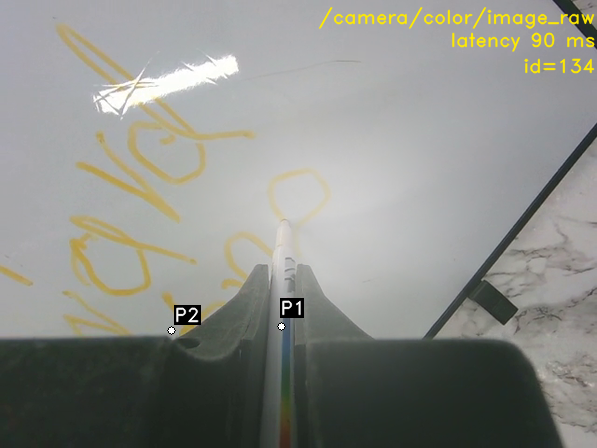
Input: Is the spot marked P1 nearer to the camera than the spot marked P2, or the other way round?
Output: spot marked P1
